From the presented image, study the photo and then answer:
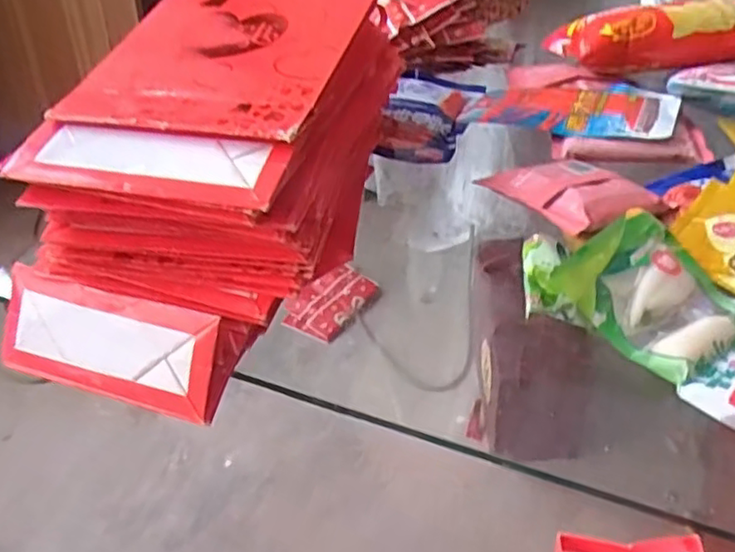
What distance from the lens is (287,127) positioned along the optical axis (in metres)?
0.423

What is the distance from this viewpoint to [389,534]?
0.865m

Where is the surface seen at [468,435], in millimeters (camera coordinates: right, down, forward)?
(145, 228, 947)

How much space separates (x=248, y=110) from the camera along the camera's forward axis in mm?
439

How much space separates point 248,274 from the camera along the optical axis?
446mm

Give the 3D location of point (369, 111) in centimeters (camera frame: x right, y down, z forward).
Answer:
(0.1, -13.7, 55.0)

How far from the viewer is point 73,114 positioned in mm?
447

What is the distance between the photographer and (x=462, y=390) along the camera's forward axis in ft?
3.449

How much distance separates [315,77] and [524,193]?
7.35 inches

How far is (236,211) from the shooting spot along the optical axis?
1.328 feet

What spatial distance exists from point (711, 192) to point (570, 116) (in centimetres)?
14.2

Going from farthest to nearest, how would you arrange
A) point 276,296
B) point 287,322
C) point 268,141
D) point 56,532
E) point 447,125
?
point 287,322 > point 56,532 > point 447,125 > point 276,296 > point 268,141

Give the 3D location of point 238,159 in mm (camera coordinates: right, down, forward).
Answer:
(-82, -74, 421)

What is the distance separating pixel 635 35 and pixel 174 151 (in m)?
0.480

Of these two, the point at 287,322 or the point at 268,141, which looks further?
the point at 287,322

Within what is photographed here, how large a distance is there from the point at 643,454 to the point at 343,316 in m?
0.499

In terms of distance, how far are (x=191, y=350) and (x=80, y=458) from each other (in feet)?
2.181

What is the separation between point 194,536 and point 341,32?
27.18 inches

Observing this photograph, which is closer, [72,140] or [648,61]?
[72,140]

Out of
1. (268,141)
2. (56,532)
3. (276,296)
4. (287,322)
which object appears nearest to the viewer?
(268,141)

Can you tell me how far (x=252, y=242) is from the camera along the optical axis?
42.5cm

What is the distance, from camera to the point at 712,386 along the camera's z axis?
41.0 cm

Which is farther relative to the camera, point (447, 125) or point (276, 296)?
point (447, 125)
